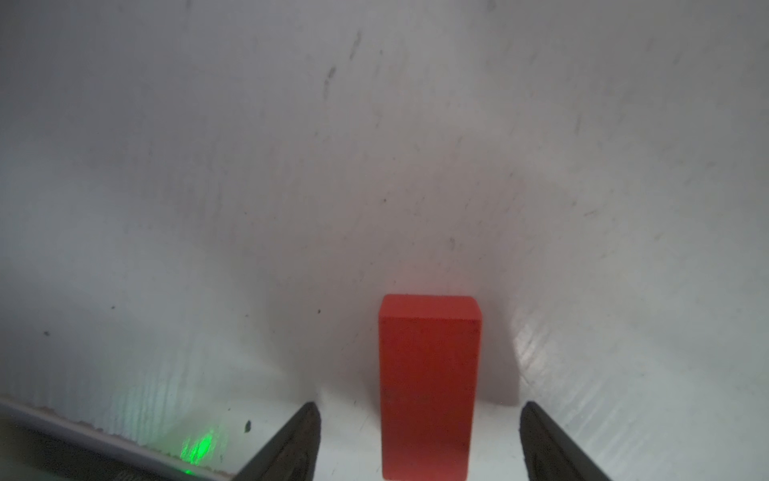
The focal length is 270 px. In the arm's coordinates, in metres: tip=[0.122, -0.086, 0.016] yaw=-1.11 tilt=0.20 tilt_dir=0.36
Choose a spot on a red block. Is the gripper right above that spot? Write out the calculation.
Red block: pixel (428, 326)
Going straight down, the gripper lands at: (405, 407)
Offset right in the image ≈ 0.006 m
Offset up in the image ≈ 0.037 m
Image right, in the arm's axes = (cos(yaw), sin(yaw)) = (cos(-1.11), sin(-1.11)) = (0.445, -0.896)
Image up, in the arm's axes = (-sin(yaw), cos(yaw)) = (0.896, 0.445)
Move = offset right × image right + offset up × image up = 0.006 × (0.445, -0.896) + 0.037 × (0.896, 0.445) = (0.036, 0.011) m
Goal = tip + move = (0.122, -0.086) + (0.036, 0.011) = (0.158, -0.075) m
Length of the move = √(0.036² + 0.011²) = 0.038 m
Lined up (within 0.02 m)? 0.038 ≥ 0.02, so no
